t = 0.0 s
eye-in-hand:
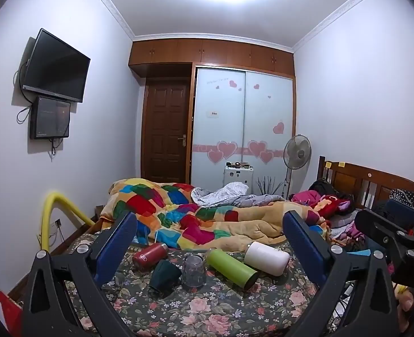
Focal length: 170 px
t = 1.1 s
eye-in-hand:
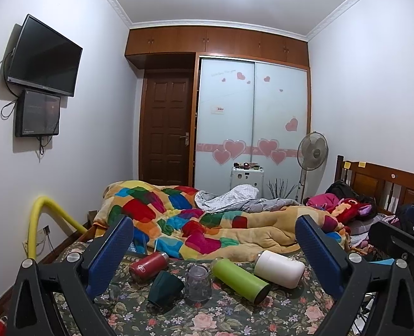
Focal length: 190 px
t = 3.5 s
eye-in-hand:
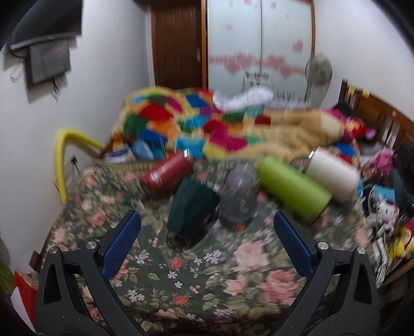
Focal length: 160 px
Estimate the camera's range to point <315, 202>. 22 centimetres
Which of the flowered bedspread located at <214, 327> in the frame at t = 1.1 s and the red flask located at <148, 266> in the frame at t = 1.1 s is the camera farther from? the red flask
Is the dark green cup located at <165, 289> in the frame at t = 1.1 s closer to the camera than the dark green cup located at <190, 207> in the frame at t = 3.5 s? nope
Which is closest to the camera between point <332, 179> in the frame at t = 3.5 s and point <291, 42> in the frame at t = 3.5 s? point <332, 179> in the frame at t = 3.5 s
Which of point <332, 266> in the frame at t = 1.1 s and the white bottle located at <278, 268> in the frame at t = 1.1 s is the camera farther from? the white bottle located at <278, 268> in the frame at t = 1.1 s
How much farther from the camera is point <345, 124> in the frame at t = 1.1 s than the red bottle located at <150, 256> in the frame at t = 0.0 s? 102 centimetres
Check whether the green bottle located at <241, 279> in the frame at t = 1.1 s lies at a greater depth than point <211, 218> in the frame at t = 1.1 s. nope
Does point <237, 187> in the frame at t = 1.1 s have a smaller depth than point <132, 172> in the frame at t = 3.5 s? nope
